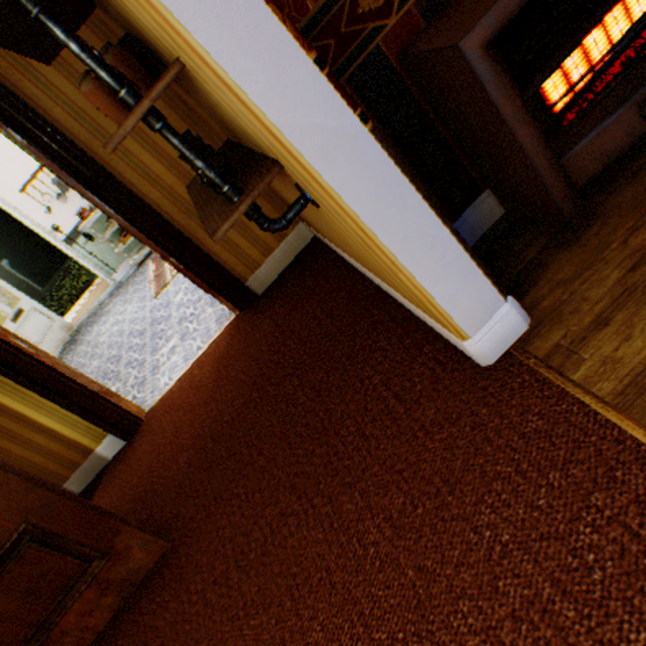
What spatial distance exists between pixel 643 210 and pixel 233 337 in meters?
3.03

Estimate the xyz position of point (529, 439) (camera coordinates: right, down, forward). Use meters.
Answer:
(0.70, 0.40, 1.71)

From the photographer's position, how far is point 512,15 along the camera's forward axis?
1822 mm

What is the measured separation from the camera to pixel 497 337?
79.1 inches

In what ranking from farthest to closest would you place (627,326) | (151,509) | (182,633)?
(151,509) > (182,633) > (627,326)

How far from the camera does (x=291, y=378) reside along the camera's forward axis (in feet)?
10.3

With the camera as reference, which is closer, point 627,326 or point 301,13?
point 627,326

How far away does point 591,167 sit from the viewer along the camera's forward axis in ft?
7.06

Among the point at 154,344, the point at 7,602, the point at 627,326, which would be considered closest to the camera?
the point at 627,326

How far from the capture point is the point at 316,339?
127 inches

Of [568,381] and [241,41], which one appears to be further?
[568,381]

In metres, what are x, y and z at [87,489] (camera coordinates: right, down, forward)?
(-1.99, 1.45, 4.48)

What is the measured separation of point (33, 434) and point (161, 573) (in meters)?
2.06

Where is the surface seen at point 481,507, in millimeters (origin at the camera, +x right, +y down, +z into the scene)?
(534, 625, 1675)

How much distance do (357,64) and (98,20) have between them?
6.98ft

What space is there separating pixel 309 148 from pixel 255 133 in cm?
28

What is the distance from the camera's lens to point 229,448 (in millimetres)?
3154

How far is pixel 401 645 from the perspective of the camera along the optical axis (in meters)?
1.57

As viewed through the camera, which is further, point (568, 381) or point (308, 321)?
point (308, 321)

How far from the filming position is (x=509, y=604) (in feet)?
4.63

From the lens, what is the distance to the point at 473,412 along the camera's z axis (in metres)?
1.96

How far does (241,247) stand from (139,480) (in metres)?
1.91

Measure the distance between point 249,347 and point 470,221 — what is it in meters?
1.93
